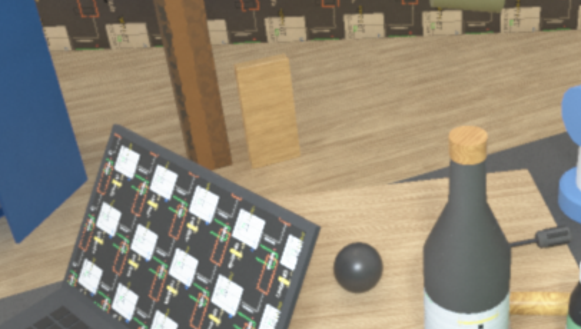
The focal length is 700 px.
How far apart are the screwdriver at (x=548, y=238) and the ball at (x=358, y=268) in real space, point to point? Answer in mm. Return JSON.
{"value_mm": 241}
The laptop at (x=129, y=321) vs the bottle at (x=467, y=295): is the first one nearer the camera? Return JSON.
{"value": false}
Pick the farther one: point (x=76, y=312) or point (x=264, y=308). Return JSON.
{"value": "point (x=76, y=312)"}
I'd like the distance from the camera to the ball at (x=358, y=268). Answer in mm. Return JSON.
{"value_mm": 799}
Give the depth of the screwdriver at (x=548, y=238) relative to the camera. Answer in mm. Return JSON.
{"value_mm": 836}
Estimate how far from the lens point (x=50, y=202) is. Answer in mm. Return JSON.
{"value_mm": 2568}
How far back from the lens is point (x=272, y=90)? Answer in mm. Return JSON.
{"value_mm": 2516}
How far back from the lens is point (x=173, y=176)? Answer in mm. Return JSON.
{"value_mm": 793}
